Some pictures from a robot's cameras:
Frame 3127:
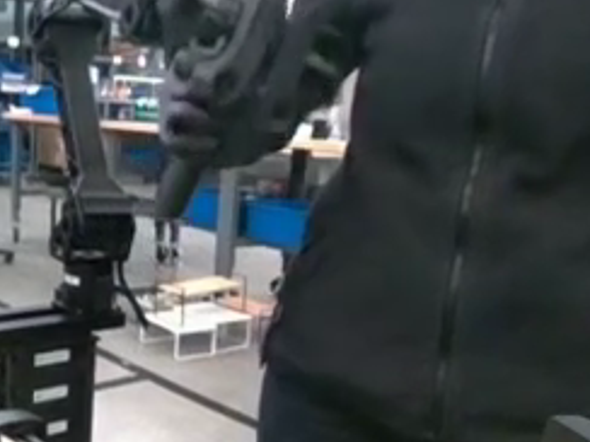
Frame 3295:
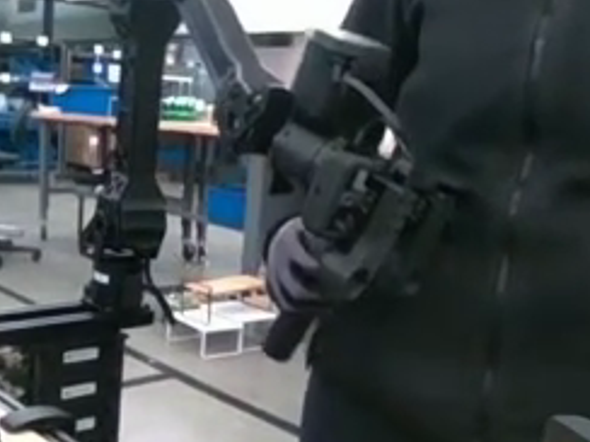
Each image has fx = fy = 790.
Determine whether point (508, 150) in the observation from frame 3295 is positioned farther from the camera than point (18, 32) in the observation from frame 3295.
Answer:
No.
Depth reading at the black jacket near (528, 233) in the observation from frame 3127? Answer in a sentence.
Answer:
It's about 587 mm away.
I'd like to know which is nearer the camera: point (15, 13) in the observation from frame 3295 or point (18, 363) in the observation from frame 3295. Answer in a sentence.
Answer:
Pretty sure it's point (18, 363) in the observation from frame 3295.
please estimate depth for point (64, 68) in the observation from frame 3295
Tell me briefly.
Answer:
4785 mm.
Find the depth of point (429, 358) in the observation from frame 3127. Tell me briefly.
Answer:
Depth: 605 mm.
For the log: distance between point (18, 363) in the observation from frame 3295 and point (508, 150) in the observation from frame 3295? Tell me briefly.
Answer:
540 mm or so.
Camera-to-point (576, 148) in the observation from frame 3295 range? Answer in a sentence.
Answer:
That's 566 mm.
